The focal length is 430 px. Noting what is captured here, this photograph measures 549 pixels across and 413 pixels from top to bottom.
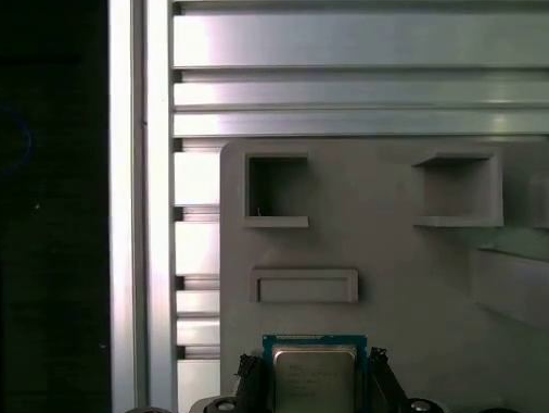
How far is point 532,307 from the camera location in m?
0.183

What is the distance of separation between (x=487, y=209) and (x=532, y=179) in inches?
2.24

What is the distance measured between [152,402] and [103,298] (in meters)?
0.923

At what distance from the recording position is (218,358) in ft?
0.819

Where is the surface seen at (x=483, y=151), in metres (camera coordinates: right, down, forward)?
(0.100, -0.026, 0.201)

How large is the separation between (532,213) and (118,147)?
240 millimetres

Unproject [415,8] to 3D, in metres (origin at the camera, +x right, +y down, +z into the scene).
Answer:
(0.083, -0.117, 0.248)

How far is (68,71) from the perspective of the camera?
3.628 feet

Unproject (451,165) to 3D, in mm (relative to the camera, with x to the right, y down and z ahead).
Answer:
(97, -22, 231)

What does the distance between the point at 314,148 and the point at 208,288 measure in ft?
0.331

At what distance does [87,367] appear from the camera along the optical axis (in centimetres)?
109.3

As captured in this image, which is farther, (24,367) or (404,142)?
(24,367)

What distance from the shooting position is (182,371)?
25.0cm

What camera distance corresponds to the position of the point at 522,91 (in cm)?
24.6

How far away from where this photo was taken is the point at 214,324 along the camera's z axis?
0.249 m

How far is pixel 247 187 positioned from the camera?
8.12 inches

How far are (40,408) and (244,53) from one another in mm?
1182

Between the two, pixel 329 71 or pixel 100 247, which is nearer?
pixel 329 71

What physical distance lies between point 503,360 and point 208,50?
24.6cm

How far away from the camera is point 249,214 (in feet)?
0.673

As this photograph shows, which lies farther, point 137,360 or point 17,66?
point 17,66
